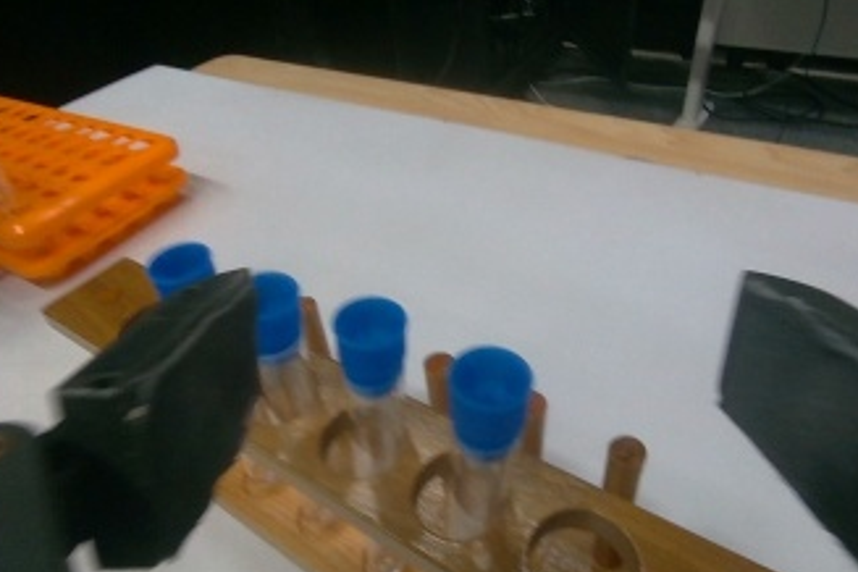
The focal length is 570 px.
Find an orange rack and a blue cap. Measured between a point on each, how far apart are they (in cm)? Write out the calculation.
Orange rack: pixel (95, 177), depth ≈ 35.8 cm
Blue cap: pixel (489, 376), depth ≈ 11.3 cm
Gap in the image plane ≈ 23.7 cm
Depth gap = 35.8 − 11.3 = 24.5 cm
Total distance = √(gap in the image plane² + depth gap²) = √(23.7² + 24.5²) = 34.1 cm
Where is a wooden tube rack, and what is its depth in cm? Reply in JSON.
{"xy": [573, 536], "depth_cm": 12.7}
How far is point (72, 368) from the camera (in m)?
0.29
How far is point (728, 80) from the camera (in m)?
1.88
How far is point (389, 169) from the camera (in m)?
0.42
